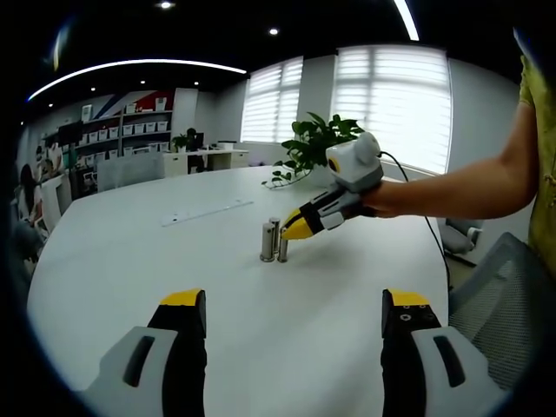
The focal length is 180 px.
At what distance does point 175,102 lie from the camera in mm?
3494

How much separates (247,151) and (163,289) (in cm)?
321.5

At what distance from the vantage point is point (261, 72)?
3.159m

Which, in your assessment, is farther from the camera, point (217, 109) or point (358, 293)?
point (217, 109)

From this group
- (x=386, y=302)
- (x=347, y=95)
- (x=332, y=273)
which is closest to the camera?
(x=386, y=302)

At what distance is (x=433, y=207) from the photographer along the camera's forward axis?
0.677 feet

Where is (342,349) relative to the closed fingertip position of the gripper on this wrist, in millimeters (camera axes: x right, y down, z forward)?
(53, 93, 39)

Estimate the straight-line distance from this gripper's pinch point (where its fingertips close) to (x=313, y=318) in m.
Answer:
0.113

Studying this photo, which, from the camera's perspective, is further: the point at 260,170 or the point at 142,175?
the point at 260,170

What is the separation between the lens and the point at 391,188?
241mm

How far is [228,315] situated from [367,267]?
0.248 m

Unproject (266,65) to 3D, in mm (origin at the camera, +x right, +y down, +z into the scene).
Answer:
(-542, -3118, 2976)

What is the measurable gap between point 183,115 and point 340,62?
13.432ft

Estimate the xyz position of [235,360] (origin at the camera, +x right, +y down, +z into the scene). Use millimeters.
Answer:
(-56, 149, 133)

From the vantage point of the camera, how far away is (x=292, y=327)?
0.183 metres

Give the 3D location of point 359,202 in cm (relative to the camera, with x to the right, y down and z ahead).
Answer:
(9.5, -1.2, 24.5)

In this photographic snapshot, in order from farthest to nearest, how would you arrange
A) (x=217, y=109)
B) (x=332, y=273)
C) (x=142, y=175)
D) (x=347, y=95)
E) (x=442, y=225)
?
1. (x=217, y=109)
2. (x=347, y=95)
3. (x=442, y=225)
4. (x=142, y=175)
5. (x=332, y=273)

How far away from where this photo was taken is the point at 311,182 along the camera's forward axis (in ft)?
2.798

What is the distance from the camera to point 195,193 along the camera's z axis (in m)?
0.611

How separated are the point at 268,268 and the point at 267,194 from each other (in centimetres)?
42.1

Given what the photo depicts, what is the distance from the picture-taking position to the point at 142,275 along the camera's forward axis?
20.6cm

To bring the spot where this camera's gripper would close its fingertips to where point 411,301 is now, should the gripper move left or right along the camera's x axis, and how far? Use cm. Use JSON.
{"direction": "right", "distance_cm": 6.6}

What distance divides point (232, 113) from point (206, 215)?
4524 millimetres

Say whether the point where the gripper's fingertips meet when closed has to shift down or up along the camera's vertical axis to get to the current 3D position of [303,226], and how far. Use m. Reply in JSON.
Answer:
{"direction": "up", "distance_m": 0.037}

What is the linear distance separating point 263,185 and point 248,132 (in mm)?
3536

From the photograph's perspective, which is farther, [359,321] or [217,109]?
[217,109]

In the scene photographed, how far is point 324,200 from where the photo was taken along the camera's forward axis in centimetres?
29.5
